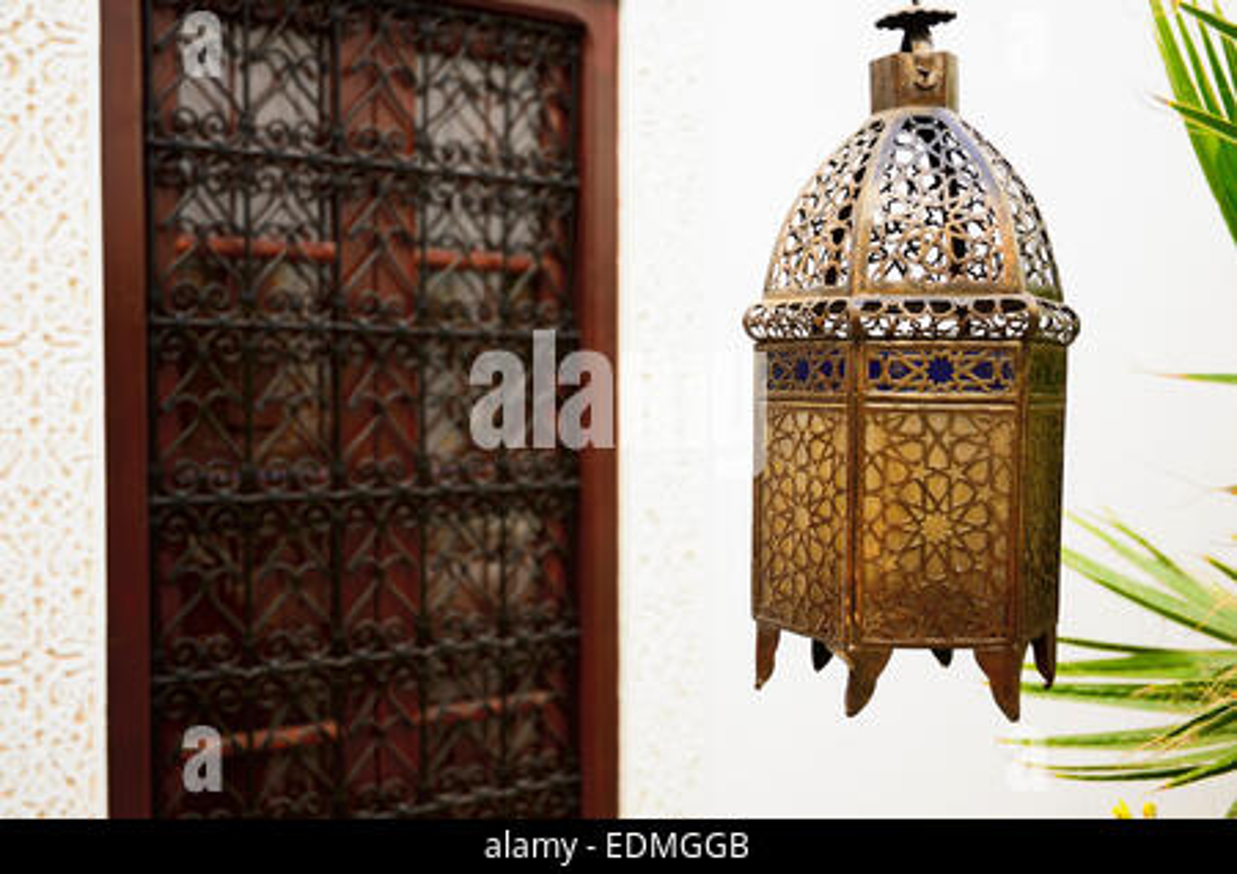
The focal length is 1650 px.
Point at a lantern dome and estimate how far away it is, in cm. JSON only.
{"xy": [914, 215], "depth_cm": 97.9}
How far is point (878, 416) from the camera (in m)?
0.93
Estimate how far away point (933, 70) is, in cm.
98.0
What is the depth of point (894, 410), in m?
0.93
